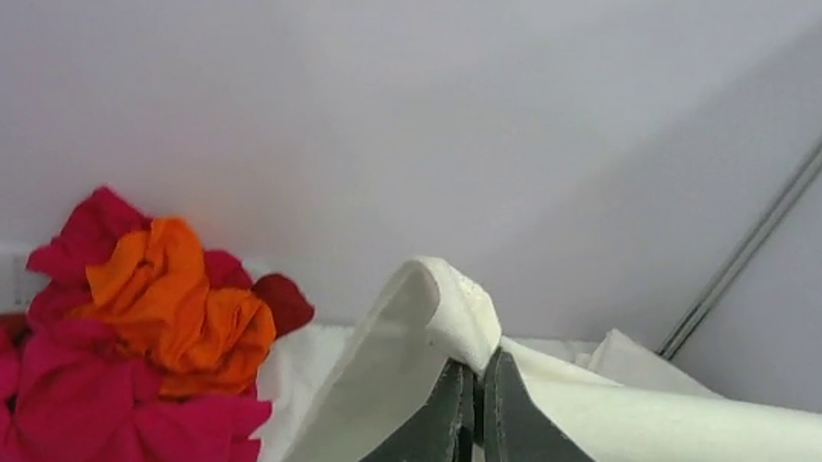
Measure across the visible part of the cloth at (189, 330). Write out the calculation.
Physical size ≈ 21.8 cm
Endpoints: (114, 253), (245, 387)
Size in the image = √((245 − 114)² + (387 − 253)²) = 187 px
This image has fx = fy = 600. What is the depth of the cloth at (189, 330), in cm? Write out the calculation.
Distance from the camera = focal length × physical size / size in the image = 600 × 21.8 / 187 = 69.9 cm
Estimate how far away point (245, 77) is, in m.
0.670
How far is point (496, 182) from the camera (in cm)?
86.6
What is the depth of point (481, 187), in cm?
86.6
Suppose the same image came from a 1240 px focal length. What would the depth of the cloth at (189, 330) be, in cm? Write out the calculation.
Distance from the camera = focal length × physical size / size in the image = 1240 × 21.8 / 187 = 144.6 cm
